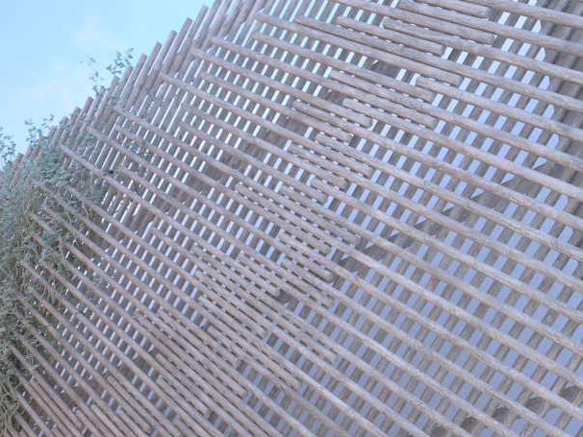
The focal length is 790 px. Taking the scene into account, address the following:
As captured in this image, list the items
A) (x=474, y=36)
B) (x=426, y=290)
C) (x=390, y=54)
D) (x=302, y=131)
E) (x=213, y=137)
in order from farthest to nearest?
1. (x=213, y=137)
2. (x=302, y=131)
3. (x=390, y=54)
4. (x=474, y=36)
5. (x=426, y=290)

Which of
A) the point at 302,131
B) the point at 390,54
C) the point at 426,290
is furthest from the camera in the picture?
the point at 302,131

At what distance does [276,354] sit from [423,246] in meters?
1.56

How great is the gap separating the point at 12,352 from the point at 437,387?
2.69m

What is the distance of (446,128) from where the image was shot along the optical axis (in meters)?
3.09

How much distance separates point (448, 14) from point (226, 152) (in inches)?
43.7

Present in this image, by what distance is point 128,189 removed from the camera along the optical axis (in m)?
4.21

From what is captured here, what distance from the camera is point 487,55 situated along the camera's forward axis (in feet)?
9.95

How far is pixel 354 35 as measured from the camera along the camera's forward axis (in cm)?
353

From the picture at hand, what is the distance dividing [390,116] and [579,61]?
678 millimetres

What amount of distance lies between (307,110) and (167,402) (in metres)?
1.31

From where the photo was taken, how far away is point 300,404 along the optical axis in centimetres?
288

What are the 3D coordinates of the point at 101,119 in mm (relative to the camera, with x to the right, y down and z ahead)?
(-1002, -472, 4752)

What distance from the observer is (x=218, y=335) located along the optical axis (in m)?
3.33

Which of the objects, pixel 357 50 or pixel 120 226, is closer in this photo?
pixel 357 50

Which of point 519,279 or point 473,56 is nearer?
point 519,279

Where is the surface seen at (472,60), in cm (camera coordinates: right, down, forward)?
(65, -53, 316)

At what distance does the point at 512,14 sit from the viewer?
10.2 ft

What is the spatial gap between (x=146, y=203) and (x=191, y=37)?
90 cm

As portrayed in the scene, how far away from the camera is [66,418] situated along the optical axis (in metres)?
3.81

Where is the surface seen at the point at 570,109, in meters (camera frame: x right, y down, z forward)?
(0.87, -0.32, 2.71)

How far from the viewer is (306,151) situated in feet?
11.3
